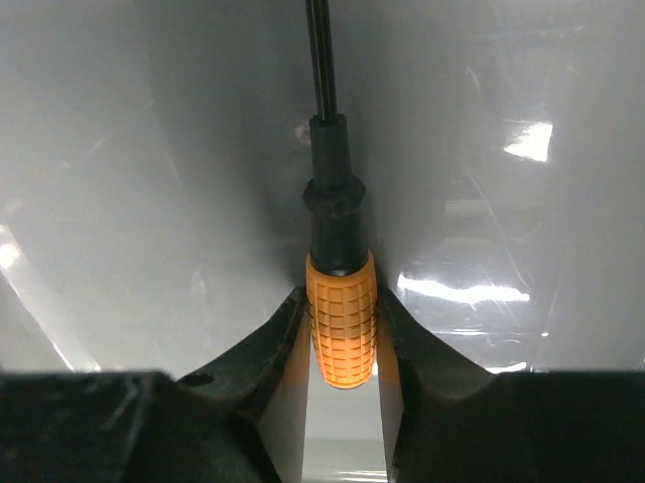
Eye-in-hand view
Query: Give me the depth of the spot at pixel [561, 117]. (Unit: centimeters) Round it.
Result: 11 cm
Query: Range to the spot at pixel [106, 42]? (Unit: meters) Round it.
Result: 0.11 m
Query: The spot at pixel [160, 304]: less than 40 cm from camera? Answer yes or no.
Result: Yes
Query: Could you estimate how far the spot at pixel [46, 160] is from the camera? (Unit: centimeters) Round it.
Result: 14 cm
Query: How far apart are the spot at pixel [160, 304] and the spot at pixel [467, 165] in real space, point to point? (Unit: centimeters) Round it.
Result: 12 cm
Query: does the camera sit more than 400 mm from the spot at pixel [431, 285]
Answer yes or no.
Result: No
